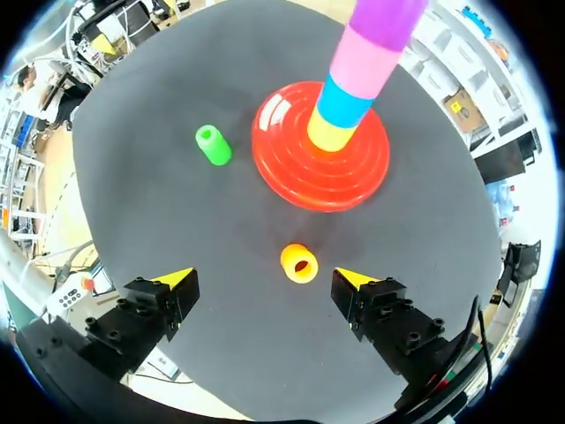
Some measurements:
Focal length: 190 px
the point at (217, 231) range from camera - 200 mm.
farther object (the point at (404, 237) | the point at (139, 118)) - The point at (139, 118).
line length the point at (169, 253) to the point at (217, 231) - 70 mm.
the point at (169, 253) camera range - 199 mm.
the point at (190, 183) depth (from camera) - 209 mm.
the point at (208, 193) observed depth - 206 mm.
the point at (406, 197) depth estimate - 196 mm.
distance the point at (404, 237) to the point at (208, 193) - 246 mm.
